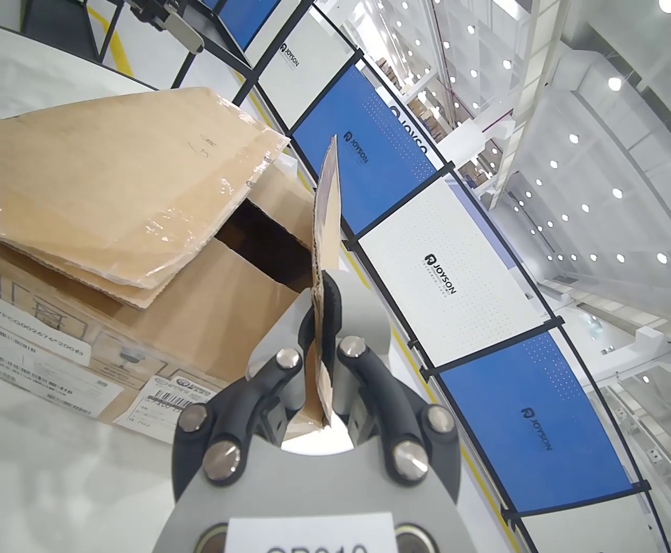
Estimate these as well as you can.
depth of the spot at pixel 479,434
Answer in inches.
86.6
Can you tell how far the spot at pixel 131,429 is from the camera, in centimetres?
22.3
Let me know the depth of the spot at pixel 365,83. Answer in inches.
92.1
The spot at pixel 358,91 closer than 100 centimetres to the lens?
No
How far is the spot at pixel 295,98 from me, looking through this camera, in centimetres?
271.7
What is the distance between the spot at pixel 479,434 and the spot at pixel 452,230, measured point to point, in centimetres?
180.3
